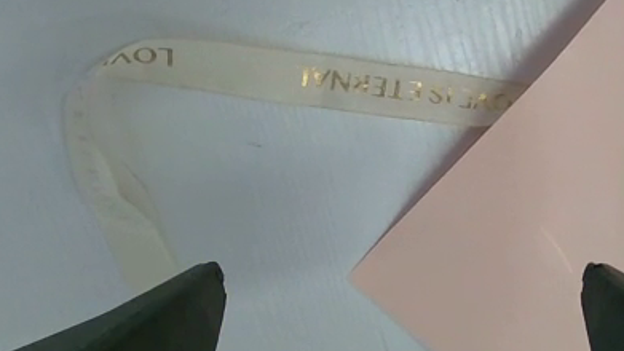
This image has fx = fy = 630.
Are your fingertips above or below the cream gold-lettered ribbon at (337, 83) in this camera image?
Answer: below
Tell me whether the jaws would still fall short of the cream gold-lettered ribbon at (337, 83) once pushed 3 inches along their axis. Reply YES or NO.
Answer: YES
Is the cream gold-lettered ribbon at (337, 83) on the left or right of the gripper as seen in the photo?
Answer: left
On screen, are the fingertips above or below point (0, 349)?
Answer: above
